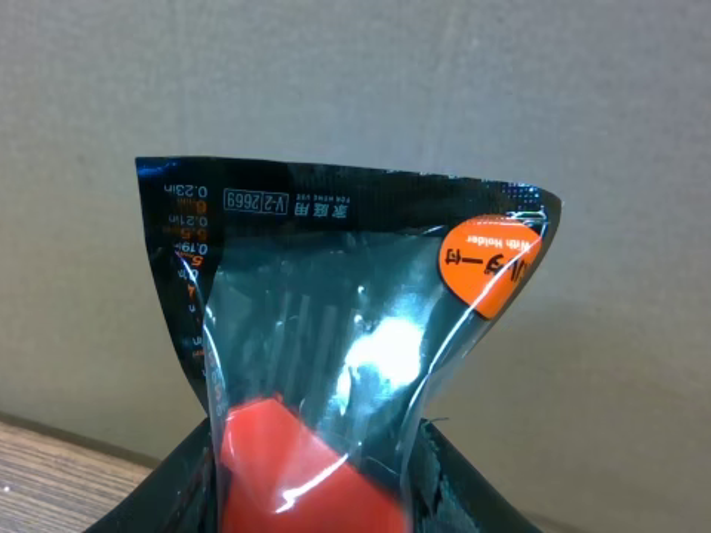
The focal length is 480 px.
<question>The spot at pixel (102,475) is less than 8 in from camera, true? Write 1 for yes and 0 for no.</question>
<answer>0</answer>
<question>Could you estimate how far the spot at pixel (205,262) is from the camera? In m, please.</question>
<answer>That's 0.082 m.</answer>
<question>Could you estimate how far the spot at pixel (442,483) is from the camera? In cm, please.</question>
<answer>The depth is 6.9 cm.</answer>
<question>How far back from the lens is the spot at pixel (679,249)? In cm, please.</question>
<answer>Maybe 15.0 cm.</answer>
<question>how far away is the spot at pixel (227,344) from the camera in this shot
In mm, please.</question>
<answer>The spot at pixel (227,344) sits about 80 mm away.</answer>
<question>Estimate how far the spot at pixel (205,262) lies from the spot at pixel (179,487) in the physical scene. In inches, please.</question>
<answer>Straight line: 1.4 in.</answer>
